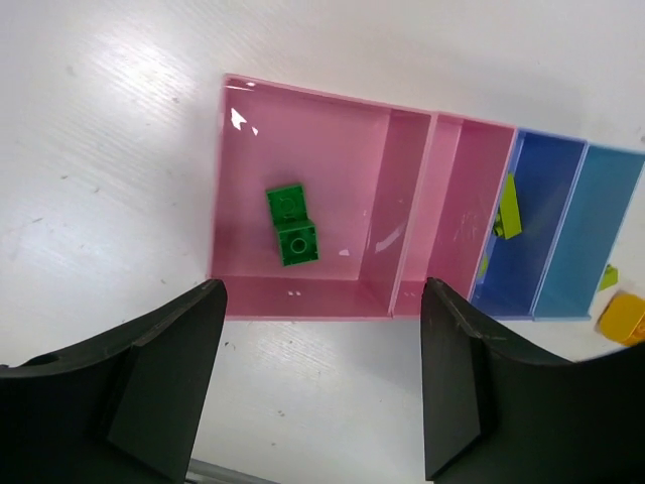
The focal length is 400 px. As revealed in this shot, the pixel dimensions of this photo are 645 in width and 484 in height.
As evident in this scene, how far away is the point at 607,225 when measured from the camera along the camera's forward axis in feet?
1.249

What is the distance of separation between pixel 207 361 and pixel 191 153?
0.733 feet

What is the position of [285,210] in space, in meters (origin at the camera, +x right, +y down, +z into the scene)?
(-0.031, -0.030, 0.335)

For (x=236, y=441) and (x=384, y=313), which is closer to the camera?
(x=384, y=313)

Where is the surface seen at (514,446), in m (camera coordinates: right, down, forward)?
(0.032, 0.033, 0.065)

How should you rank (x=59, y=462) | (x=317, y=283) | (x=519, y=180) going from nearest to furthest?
1. (x=59, y=462)
2. (x=317, y=283)
3. (x=519, y=180)

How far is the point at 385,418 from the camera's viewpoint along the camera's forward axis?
1.514 feet

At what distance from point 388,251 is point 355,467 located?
0.972 ft

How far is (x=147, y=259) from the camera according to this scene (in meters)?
0.330

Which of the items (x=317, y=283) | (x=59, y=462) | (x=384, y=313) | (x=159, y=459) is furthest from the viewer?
(x=317, y=283)

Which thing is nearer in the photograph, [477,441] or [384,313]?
[477,441]

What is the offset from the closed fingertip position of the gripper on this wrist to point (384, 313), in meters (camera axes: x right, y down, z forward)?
(0.058, 0.039, 0.180)

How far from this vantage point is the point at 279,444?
16.96 inches

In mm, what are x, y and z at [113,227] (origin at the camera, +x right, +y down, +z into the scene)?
(-168, -15, 315)

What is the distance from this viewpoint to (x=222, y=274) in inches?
13.73

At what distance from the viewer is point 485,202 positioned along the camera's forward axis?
33.2 cm

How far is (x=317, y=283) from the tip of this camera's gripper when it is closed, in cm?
22.0

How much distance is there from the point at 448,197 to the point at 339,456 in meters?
0.321

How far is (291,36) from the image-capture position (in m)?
0.307

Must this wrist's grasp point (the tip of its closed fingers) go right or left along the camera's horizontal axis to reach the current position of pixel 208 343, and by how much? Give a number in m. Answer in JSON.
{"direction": "left", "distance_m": 0.032}

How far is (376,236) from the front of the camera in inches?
14.12

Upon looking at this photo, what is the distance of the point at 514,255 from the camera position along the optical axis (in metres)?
0.395

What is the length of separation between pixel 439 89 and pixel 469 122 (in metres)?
0.059

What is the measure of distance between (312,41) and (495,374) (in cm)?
30.6

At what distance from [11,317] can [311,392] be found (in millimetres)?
279

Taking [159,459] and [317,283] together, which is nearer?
[159,459]

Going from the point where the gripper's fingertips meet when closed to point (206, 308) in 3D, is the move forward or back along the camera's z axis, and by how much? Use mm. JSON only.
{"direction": "back", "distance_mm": 20}
